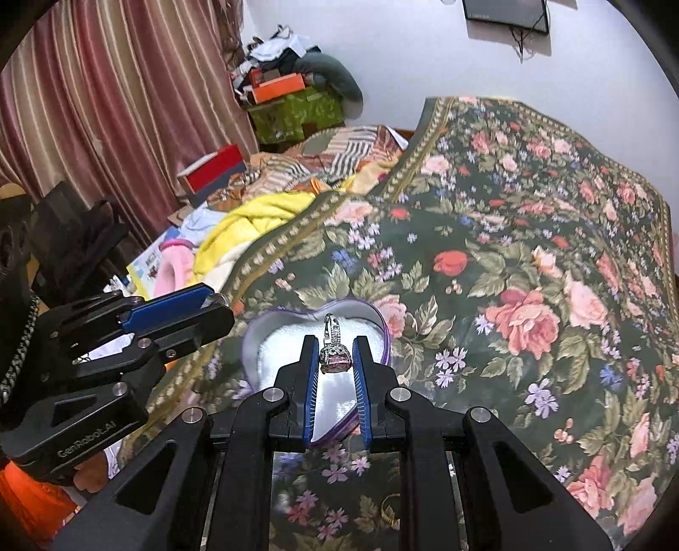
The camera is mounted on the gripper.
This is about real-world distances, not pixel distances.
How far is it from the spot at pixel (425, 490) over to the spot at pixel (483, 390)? Roughly 126 millimetres
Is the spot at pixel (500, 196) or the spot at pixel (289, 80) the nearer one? The spot at pixel (500, 196)
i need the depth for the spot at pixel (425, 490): Roughly 41 millimetres
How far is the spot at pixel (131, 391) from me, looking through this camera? Roughly 68 millimetres
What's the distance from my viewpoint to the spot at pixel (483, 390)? Roughly 137 millimetres
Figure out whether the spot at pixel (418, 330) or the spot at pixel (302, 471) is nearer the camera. The spot at pixel (302, 471)
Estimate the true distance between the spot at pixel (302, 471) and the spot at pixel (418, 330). Roughly 126 millimetres
